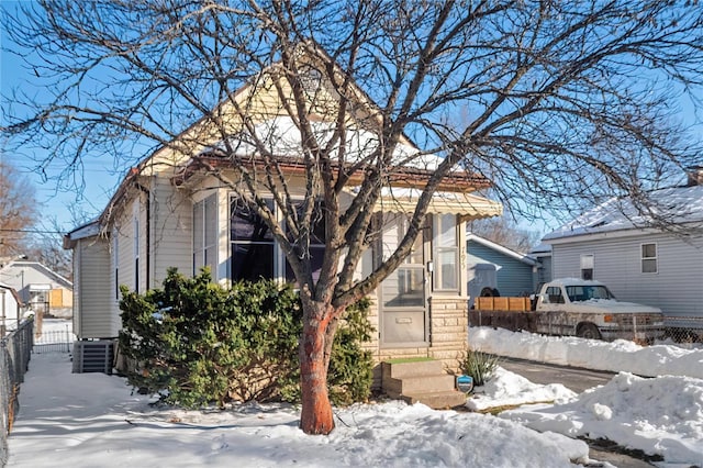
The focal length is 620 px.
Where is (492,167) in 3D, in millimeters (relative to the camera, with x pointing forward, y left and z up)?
(7039, -1599, 753)

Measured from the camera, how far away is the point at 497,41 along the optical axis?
744 cm

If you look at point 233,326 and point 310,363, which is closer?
point 310,363

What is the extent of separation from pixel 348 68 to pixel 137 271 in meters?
7.68

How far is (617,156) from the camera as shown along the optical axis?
7.48m

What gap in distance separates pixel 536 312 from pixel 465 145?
577 inches

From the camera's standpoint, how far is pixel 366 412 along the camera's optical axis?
8.71 meters

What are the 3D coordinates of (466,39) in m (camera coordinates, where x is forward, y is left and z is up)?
(7.54, -1.39, 2.37)

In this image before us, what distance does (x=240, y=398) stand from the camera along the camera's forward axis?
9.02m

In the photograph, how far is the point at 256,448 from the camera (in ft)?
20.9

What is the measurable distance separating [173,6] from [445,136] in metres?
3.23

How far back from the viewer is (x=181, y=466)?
575 cm

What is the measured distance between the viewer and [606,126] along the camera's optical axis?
25.0 feet

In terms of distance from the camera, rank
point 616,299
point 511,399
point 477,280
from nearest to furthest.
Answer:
point 511,399
point 616,299
point 477,280

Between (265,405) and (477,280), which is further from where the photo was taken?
(477,280)

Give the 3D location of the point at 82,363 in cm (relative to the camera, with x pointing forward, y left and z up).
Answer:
(1202, 520, -250)

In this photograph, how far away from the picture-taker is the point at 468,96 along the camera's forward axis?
7.13m

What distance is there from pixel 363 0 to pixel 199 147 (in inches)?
150

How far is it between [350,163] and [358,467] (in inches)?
169

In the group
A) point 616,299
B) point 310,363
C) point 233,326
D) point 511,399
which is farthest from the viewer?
point 616,299

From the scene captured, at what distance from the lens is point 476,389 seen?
11078 millimetres

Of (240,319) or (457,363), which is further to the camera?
(457,363)

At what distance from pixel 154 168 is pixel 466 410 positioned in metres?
6.49
